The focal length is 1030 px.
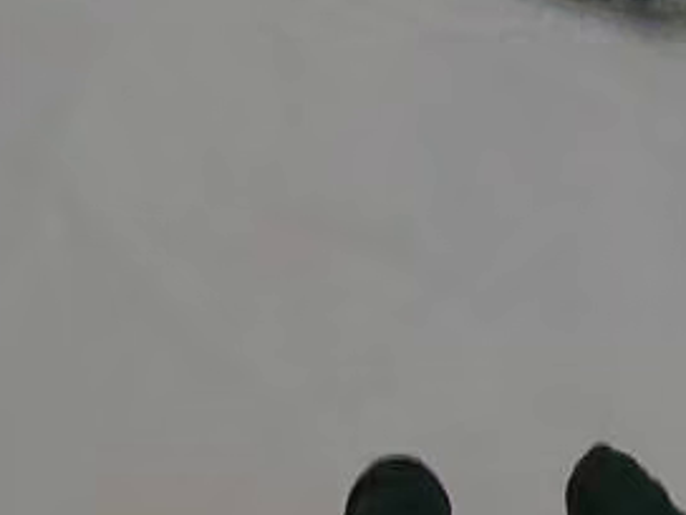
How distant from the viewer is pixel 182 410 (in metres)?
0.47

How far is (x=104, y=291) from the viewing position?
0.53m

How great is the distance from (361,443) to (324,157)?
21.6 centimetres

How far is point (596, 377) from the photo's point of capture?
1.574 feet

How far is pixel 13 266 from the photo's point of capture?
55.0 cm

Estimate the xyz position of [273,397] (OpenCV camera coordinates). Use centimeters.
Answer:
(-3.2, 6.5, 47.6)

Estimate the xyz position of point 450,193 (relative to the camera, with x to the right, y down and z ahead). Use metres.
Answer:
(0.061, -0.036, 0.586)

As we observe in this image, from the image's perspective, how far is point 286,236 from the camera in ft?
1.84

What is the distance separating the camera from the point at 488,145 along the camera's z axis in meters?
0.62

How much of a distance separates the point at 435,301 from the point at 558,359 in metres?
0.07

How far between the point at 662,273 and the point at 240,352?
22.4 centimetres

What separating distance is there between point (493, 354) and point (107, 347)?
0.610ft

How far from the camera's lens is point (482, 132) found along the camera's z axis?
632 mm

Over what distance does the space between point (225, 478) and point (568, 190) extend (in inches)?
10.51

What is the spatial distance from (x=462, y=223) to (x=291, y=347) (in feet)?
0.42

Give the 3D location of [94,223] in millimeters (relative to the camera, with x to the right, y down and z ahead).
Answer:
(-134, -18, 574)

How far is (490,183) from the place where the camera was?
1.947 ft

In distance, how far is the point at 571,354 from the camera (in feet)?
1.61
